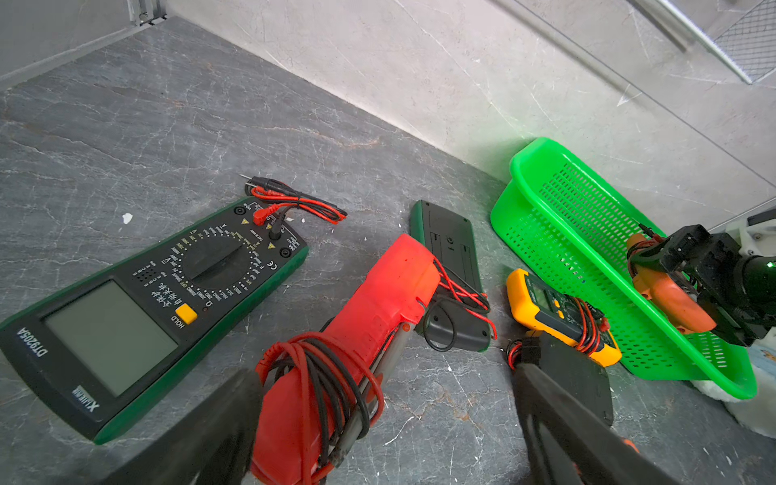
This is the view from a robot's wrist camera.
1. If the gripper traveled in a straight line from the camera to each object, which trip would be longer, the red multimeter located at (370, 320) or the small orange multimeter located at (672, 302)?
the small orange multimeter
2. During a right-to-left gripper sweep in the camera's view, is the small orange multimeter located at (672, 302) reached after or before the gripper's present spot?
before
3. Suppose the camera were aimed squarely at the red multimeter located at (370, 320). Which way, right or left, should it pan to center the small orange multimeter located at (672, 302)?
right
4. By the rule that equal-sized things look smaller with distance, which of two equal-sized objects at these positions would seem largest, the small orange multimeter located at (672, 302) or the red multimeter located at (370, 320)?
the red multimeter
